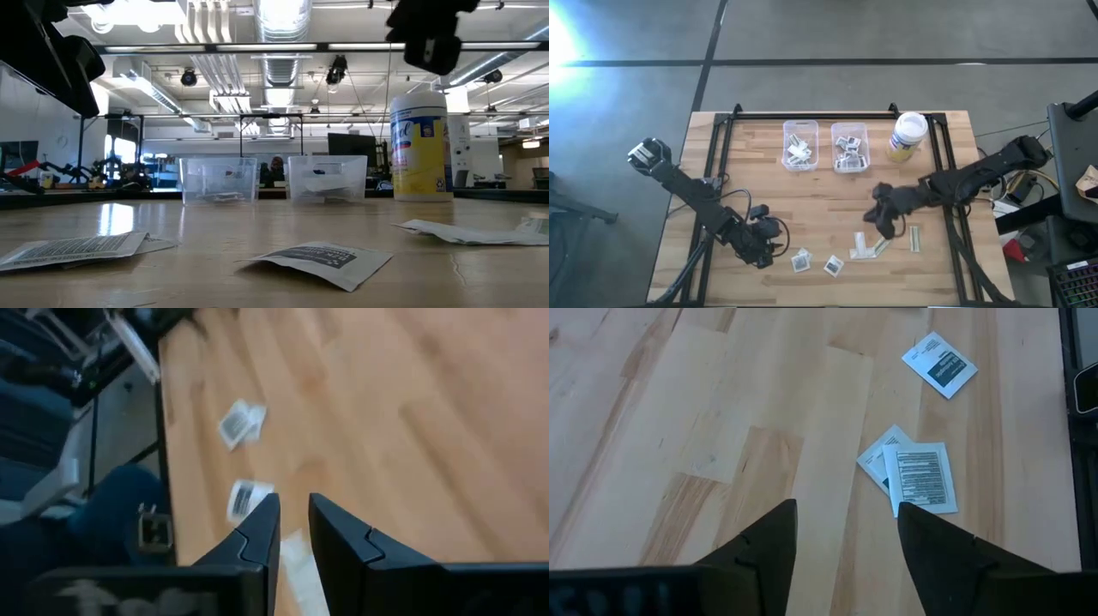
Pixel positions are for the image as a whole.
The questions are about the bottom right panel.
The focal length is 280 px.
- Looking down the gripper's axis, how far ahead of the tips is the overlapping packets located at (913, 475), in centimeters?
- approx. 10.4 cm
- Give the horizontal offset in the image from the fingertips to the overlapping packets located at (913, 475). Report lengths in centimeters.
- right by 5.8 cm
